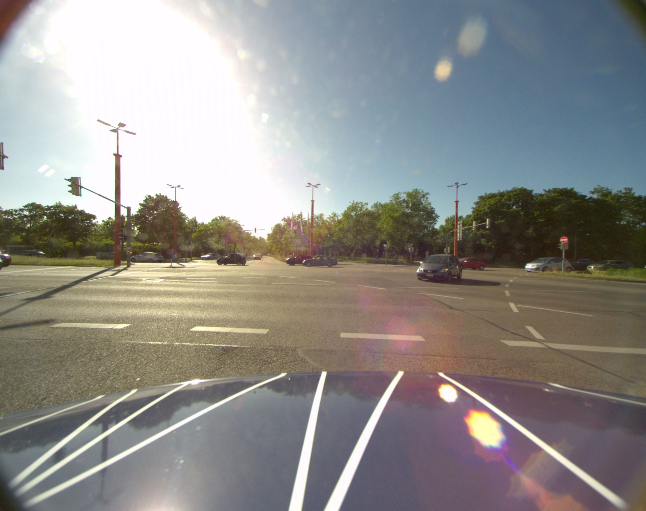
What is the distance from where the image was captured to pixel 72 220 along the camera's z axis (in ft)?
154

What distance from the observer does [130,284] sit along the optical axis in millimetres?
11078

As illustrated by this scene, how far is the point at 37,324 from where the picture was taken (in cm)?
525

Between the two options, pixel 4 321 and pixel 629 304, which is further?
pixel 629 304

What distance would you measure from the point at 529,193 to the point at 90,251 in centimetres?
8771

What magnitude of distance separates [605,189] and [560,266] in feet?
118

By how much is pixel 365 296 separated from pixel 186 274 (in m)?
13.2

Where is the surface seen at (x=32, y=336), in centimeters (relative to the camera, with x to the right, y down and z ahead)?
(-580, 156, 450)

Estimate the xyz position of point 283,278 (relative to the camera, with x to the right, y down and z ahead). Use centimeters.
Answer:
(-257, 128, 1436)

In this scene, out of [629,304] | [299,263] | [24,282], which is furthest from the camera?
[299,263]

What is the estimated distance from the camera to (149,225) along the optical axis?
46.7 meters

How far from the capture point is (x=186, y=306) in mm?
7088

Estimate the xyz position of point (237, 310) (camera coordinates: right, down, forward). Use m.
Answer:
(-2.57, 1.54, 6.69)

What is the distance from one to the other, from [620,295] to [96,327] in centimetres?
1950

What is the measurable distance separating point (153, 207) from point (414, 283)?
5655cm

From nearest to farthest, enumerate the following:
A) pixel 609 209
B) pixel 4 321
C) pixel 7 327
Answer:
1. pixel 7 327
2. pixel 4 321
3. pixel 609 209

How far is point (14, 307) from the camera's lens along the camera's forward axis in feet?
21.8

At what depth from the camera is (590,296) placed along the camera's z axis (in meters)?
10.1

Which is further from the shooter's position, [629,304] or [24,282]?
[24,282]

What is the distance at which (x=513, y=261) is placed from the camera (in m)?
39.1

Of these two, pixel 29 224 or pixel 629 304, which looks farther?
pixel 29 224

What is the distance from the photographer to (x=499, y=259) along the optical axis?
40217 millimetres

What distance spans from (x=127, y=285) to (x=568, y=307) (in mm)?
18046
